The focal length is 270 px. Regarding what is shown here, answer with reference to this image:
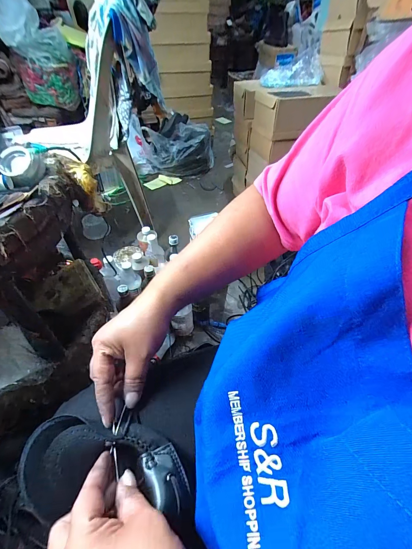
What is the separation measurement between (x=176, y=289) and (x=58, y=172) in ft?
0.966

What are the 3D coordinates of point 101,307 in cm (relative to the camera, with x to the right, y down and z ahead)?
(-22.2, 7.0, 56.7)

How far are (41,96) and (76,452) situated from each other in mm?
1682

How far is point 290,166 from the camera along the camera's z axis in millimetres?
276

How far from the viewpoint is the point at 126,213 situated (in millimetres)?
1287

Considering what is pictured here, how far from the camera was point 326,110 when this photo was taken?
0.806 feet

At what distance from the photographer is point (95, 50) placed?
2.372 feet

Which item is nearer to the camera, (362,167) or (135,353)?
(362,167)

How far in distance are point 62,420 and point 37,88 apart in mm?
1650

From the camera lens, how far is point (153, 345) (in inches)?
11.10

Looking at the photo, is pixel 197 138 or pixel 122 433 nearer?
pixel 122 433

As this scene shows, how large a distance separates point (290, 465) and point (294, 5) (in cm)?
287.0

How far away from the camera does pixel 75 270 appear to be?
0.573 m

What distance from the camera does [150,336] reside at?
0.921 feet

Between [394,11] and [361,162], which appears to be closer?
[361,162]

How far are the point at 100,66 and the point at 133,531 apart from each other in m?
0.900

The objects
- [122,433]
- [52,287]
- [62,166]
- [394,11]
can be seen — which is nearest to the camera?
[122,433]

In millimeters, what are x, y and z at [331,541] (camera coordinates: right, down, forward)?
(63, 134, 133)

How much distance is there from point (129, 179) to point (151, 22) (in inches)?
16.99

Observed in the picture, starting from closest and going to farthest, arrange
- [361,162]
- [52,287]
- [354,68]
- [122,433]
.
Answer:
[361,162] < [122,433] < [52,287] < [354,68]

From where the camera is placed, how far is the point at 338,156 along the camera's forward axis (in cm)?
18.7

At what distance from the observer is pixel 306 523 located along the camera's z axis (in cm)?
14.0

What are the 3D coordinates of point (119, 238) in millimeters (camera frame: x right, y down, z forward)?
(-375, -156, 1149)
